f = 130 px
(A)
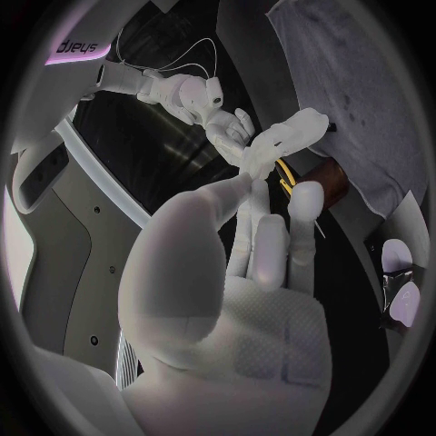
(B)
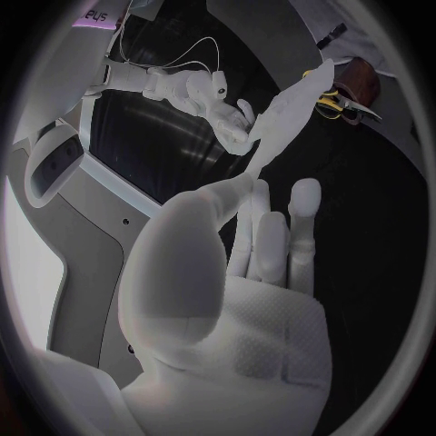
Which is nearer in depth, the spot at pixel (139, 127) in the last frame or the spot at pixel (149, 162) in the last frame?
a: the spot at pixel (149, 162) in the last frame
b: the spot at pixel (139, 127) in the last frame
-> b
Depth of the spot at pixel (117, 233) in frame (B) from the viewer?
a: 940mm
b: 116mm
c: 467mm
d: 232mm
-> a
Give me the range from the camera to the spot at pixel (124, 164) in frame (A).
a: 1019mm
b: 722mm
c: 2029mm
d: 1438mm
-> a
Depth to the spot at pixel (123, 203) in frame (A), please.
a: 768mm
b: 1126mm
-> b
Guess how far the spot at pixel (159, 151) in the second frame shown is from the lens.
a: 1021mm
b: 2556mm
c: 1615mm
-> a
